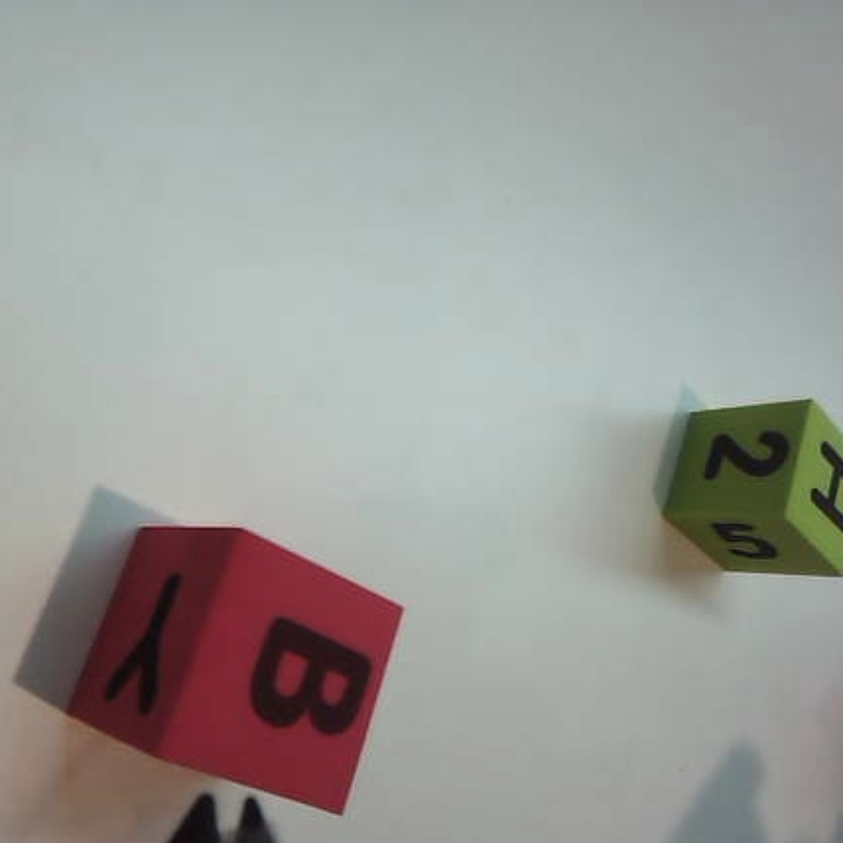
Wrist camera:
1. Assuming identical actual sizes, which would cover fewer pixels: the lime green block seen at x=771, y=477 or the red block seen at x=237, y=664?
the lime green block
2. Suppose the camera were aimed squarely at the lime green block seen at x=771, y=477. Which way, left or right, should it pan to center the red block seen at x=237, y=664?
left
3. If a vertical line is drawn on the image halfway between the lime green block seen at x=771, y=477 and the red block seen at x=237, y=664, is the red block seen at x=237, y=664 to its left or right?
left
